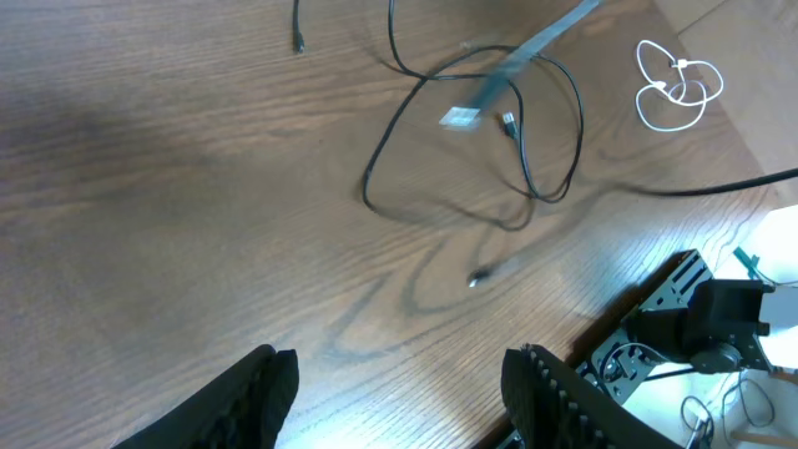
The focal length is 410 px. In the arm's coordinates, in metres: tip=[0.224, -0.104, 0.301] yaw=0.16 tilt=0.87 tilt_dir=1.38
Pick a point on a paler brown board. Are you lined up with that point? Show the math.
Paler brown board: at (197, 247)
Going straight down, the gripper lands at: (270, 367)
Offset right in the image: about -0.077 m
Offset up in the image: about 0.104 m
Image right, in the arm's axes = (cos(yaw), sin(yaw)) = (cos(0.16), sin(0.16)) = (0.987, 0.159)
Image up, in the arm's axes = (-sin(yaw), cos(yaw)) = (-0.159, 0.987)
Move = offset right * image right + offset up * image up = -0.077 * (0.987, 0.159) + 0.104 * (-0.159, 0.987) = (-0.093, 0.090) m
Target = tip + move = (0.224, -0.104) + (-0.093, 0.090) = (0.131, -0.014) m
Length of the move = sqrt((-0.093)^2 + 0.090^2) = 0.129 m
Lined up (within 0.02 m)? 0.129 >= 0.02, so no
